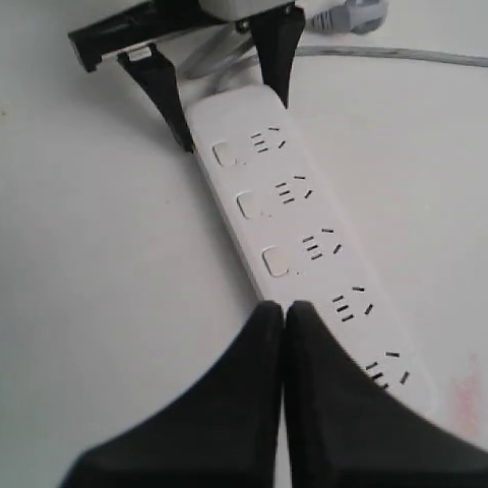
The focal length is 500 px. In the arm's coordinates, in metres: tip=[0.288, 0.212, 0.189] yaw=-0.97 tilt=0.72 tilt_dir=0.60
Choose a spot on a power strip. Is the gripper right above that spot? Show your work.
Power strip: pixel (293, 236)
Going straight down, the gripper lands at: (269, 394)
Gap right in the image ≈ 0.013 m
Gap up in the image ≈ 0.094 m
Image right, in the arm's axes = (cos(yaw), sin(yaw)) = (cos(-0.97), sin(-0.97)) = (0.565, -0.825)
Image up, in the arm's axes = (-sin(yaw), cos(yaw)) = (0.825, 0.565)
Move = gap right · image right + gap up · image up = 0.013 · (0.565, -0.825) + 0.094 · (0.825, 0.565) = (0.085, 0.042) m
Target = tip + move = (0.288, 0.212) + (0.085, 0.042) = (0.373, 0.254) m
Distance to move = √(0.085² + 0.042²) = 0.095 m
Lined up (within 0.02 m)? 0.095 ≥ 0.02, so no
